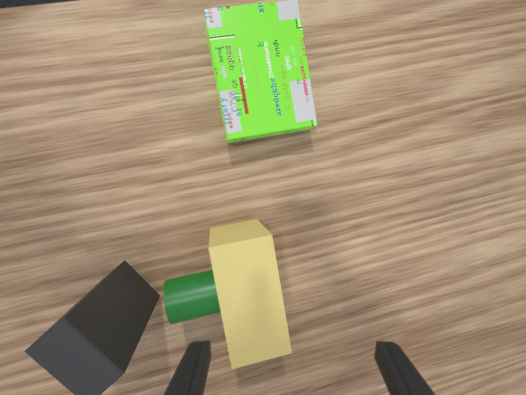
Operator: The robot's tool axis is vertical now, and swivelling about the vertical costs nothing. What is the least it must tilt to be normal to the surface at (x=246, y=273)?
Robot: about 0°
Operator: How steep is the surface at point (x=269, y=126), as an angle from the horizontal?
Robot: about 0°
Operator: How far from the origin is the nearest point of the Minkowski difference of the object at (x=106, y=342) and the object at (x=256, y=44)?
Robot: about 13.5 centimeters
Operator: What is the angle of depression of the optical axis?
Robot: about 80°
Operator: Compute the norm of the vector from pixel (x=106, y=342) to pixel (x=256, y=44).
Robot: about 23.0 centimeters
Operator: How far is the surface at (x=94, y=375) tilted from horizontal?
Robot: about 0°
